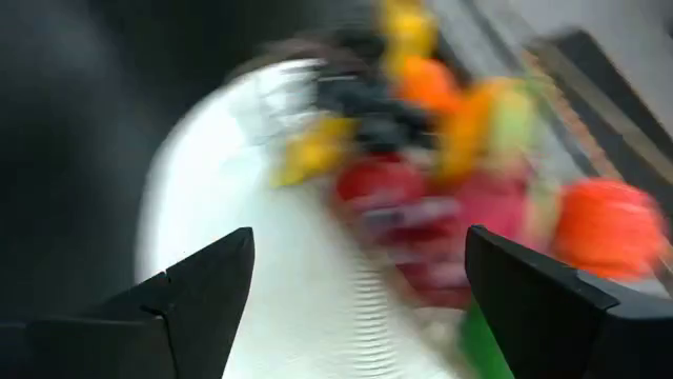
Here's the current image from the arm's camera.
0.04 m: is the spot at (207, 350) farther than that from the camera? yes
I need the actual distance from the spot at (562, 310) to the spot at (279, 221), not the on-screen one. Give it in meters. 0.26
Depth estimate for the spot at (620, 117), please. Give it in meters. 1.54
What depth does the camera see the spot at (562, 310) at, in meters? 0.07
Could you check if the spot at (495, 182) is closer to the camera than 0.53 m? yes
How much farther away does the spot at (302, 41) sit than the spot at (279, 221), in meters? 0.07
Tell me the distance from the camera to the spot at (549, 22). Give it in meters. 1.67
